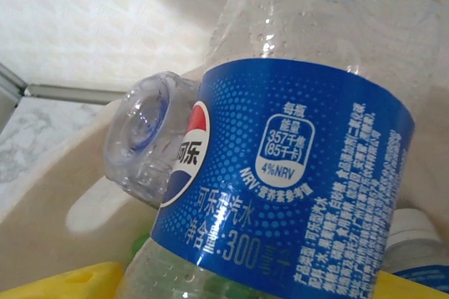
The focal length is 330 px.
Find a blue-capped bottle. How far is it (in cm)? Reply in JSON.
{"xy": [260, 259], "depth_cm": 5.8}
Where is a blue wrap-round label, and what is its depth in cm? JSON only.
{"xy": [278, 200], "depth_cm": 5.9}
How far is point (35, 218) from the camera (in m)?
0.154
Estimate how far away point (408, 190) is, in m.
0.176
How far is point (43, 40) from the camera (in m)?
0.532
